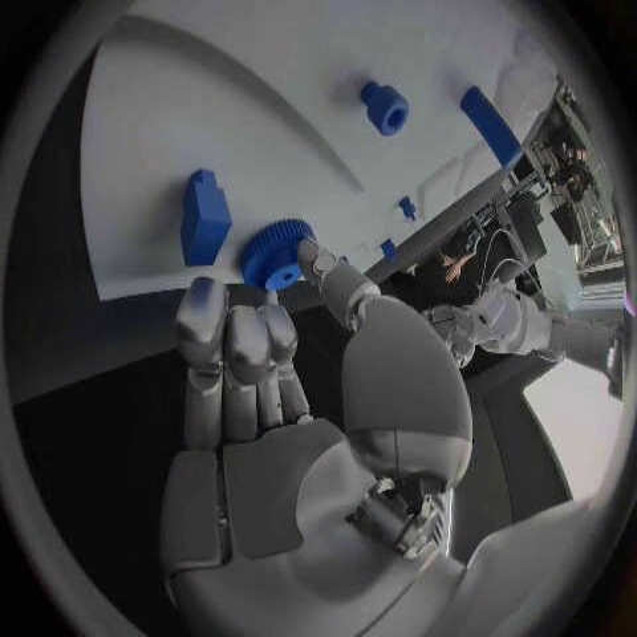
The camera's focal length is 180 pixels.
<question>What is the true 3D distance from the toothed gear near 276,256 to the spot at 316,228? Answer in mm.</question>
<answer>45 millimetres</answer>
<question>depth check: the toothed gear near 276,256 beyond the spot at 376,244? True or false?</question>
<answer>False</answer>
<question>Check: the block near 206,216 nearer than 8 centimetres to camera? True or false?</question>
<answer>True</answer>
